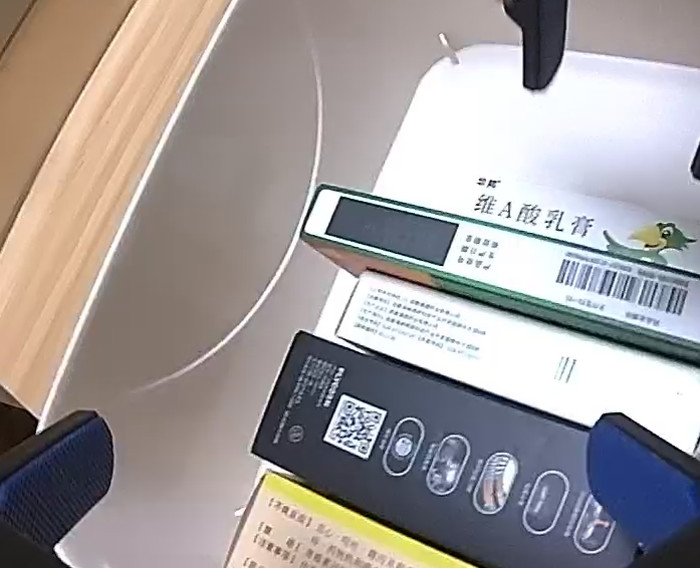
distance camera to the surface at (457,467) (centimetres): 20.3
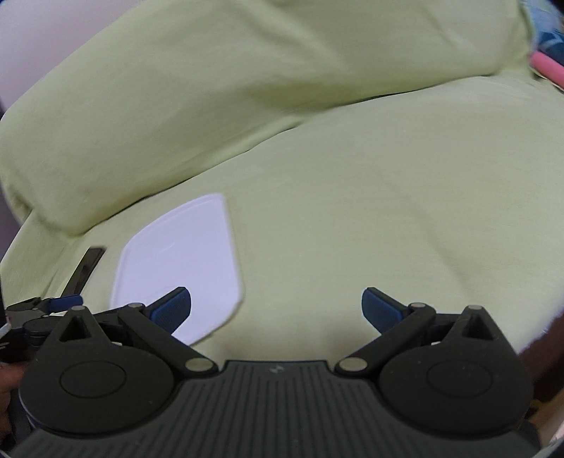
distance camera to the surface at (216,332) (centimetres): 27.5
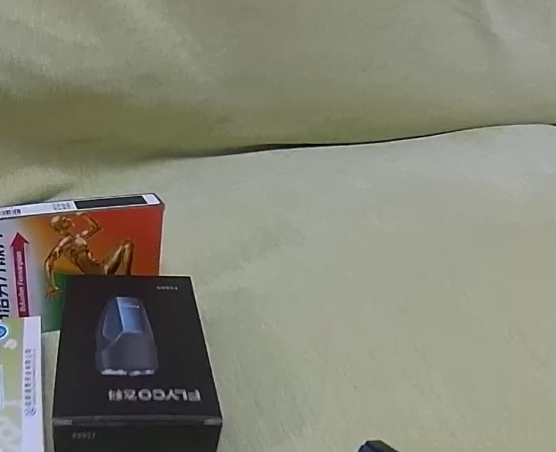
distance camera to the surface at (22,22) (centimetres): 40.7
